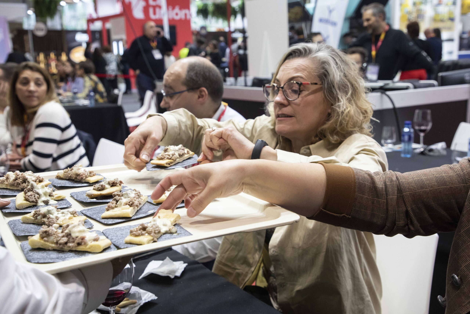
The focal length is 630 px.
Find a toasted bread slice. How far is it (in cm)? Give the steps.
Pixel: (88, 247)
Opposite edges: (27, 242), (109, 246)
Apparent span = √((109 − 27)² + (246 − 242)²) = 82 px
Physical span ≈ 10.5 cm
Distance from the camera = focal length × physical span / apparent span = 630 × 10.5 / 82 = 80.7 cm
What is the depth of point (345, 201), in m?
0.913
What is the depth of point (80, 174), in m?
1.053
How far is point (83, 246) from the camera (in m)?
0.802
